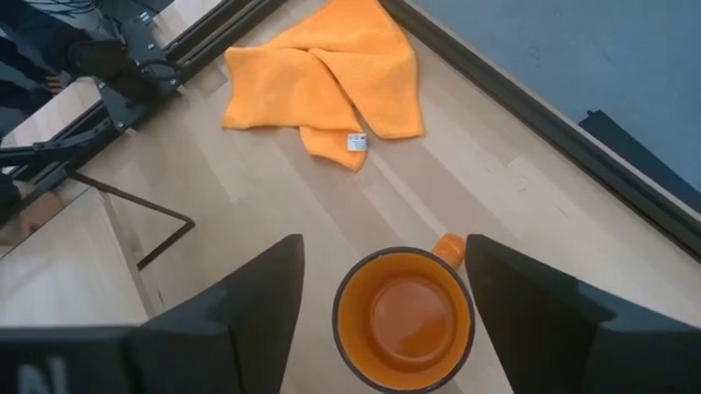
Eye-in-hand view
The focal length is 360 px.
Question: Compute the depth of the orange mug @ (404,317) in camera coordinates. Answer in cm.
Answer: 35.6 cm

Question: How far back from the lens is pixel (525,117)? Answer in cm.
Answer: 39.8 cm

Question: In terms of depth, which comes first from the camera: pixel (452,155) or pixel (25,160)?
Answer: pixel (452,155)

